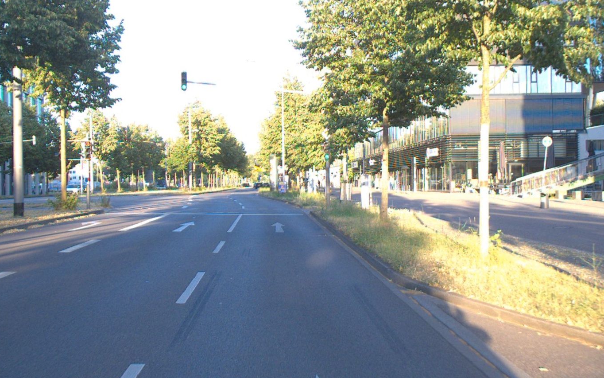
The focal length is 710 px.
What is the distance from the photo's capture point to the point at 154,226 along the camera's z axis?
22.3 meters

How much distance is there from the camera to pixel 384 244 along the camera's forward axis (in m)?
13.1

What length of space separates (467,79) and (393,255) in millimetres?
9293

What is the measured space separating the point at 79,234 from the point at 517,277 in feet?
41.1

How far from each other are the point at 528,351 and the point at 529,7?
5.87 meters

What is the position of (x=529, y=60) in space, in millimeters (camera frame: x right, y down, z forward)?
(3880, -2087, 12256)

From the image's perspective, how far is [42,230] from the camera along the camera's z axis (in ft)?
66.2

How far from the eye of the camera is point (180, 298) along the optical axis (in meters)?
9.29

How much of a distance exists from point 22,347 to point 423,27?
23.7 ft

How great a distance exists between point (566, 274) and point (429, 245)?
3.46 m

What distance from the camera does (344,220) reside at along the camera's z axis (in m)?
21.4

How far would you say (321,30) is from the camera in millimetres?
19425

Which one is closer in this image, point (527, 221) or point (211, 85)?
point (527, 221)

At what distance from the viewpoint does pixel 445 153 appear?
65.7 meters

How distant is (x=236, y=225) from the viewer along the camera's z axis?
23.0 metres

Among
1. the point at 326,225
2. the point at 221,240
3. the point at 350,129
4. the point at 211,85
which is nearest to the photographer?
the point at 221,240

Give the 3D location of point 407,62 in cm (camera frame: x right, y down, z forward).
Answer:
(281, -321, 1902)

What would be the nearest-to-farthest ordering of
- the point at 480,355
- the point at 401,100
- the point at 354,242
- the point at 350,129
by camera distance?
1. the point at 480,355
2. the point at 354,242
3. the point at 401,100
4. the point at 350,129

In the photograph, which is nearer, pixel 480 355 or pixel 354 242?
pixel 480 355

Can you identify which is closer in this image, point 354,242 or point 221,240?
point 354,242

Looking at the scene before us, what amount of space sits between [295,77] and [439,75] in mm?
46501

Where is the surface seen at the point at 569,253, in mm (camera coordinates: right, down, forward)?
(5428, 1242, 14669)

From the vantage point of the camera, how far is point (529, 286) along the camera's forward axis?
29.1 feet
